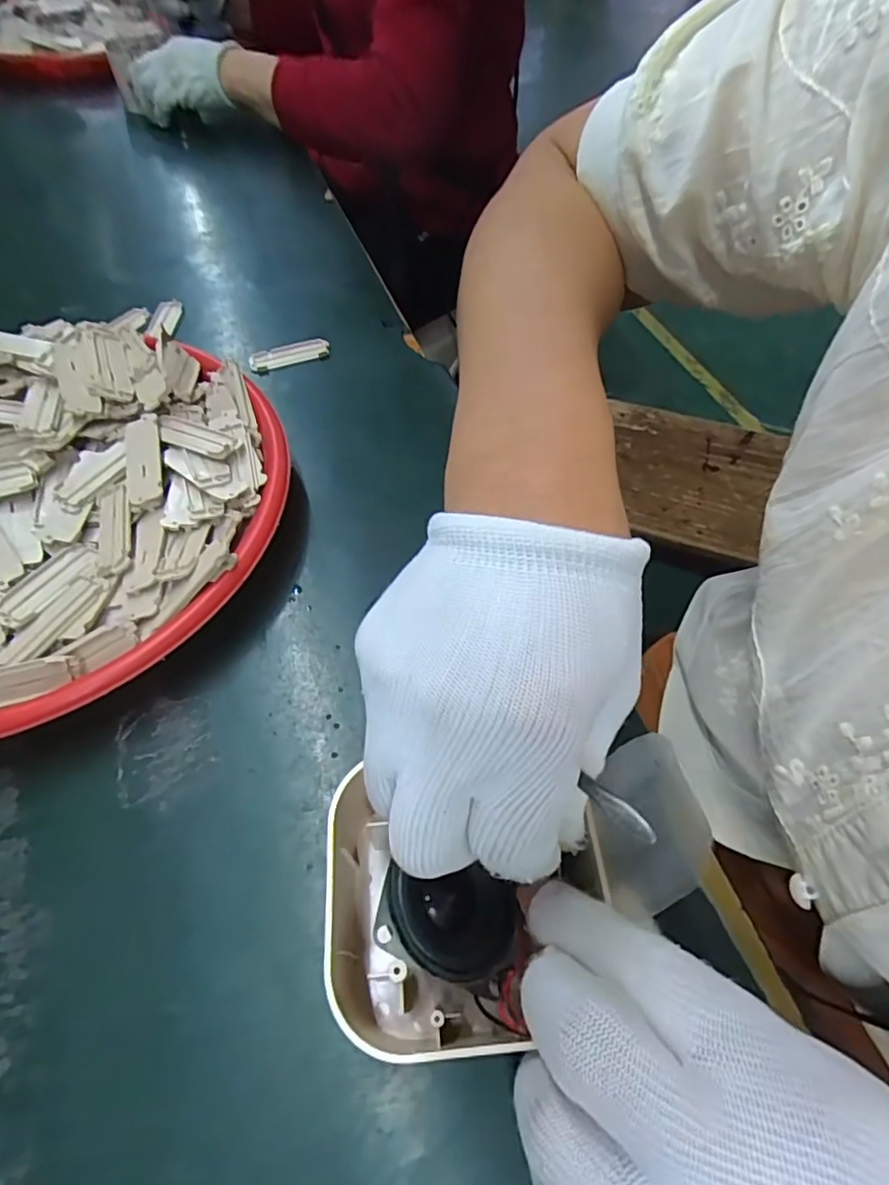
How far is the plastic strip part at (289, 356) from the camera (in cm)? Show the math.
Edge pixels: (248, 366), (330, 345)
Real size ≈ 6.3 cm
Size in pixels = √((330 - 248)² + (366 - 345)²) = 85 px
Focal length ≈ 580 px
Distance from the camera = focal length · real size / size in pixels = 580 · 6.3 / 85 = 43.0 cm
